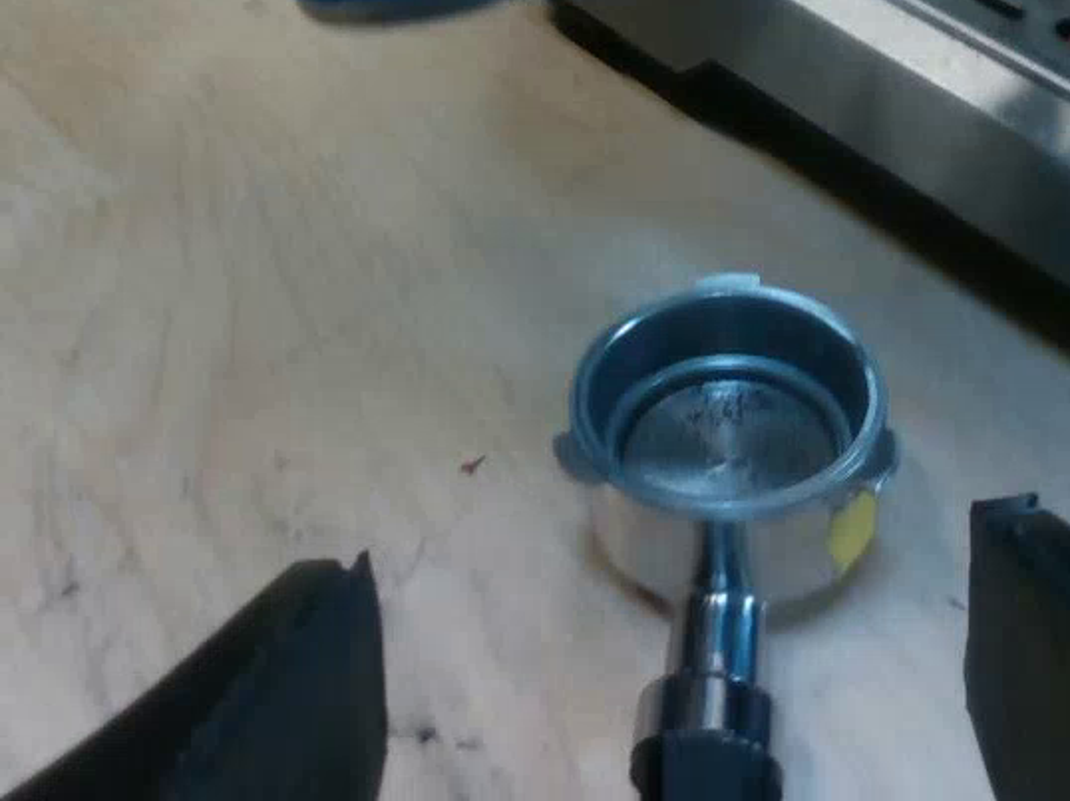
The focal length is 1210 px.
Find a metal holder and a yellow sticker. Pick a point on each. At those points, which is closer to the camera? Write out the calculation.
Metal holder: pixel (730, 408), depth: about 25.2 cm
Yellow sticker: pixel (850, 533), depth: about 22.6 cm
Compare the depths: 22.6 < 25.2
Closer to the camera: yellow sticker
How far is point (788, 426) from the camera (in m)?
0.248
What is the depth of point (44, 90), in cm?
34.4
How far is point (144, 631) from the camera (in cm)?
23.7
